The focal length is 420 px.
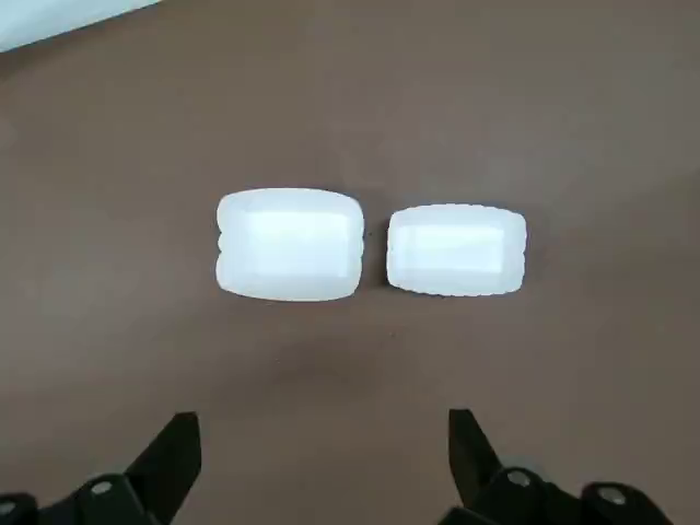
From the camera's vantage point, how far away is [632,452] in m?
0.435

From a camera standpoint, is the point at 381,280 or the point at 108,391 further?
the point at 108,391

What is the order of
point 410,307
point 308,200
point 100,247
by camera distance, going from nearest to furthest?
point 308,200, point 410,307, point 100,247

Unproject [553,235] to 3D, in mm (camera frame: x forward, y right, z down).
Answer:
(430, 206, -29)

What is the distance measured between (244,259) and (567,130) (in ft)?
1.142

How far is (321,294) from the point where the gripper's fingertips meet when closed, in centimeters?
26.9

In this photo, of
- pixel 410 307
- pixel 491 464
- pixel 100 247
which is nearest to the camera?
pixel 491 464

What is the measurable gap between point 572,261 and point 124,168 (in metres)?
0.495

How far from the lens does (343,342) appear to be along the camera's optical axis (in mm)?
462

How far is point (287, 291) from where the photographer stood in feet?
1.394

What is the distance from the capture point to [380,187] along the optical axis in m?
0.447

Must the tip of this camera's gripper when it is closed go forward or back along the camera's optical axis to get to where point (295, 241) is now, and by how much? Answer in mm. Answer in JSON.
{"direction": "forward", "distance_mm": 262}

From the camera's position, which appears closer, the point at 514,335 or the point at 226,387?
the point at 514,335

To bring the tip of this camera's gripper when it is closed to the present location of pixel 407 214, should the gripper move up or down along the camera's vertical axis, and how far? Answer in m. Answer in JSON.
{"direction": "up", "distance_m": 0.102}

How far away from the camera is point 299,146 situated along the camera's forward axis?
1.483 feet

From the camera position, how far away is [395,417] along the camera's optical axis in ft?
1.510

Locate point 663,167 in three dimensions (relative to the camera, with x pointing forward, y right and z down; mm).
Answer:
(413, 307, -95)

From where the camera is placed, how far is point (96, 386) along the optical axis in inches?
19.49

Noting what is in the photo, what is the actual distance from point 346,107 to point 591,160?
0.832 feet

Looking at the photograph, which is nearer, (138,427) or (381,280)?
(381,280)

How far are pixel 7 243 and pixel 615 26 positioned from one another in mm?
698

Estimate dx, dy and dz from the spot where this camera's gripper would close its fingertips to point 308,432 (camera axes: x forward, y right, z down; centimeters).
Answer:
(31.6, -3.9, 13.3)

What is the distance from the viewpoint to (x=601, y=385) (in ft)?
1.424

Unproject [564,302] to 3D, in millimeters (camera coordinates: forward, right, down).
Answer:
(433, 219, 39)

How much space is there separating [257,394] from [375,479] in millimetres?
162

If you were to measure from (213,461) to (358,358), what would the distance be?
0.209 metres

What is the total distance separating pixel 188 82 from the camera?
45.9cm
